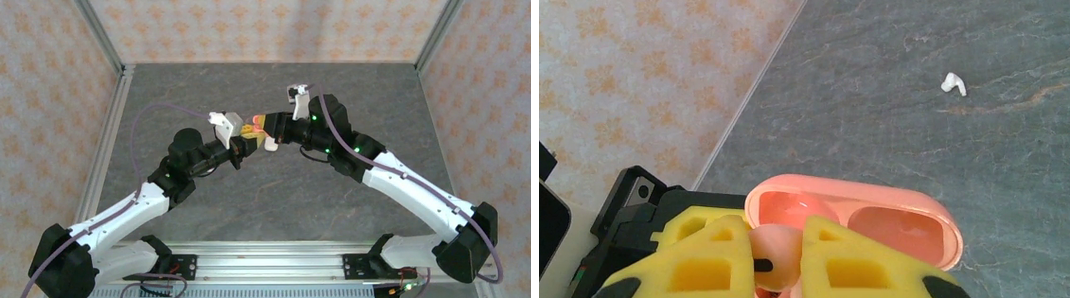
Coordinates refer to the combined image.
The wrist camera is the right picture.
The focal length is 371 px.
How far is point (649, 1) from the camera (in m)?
0.650
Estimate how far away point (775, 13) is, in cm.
81.7
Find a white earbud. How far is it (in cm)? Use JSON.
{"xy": [954, 83], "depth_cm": 42.6}
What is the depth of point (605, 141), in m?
0.645
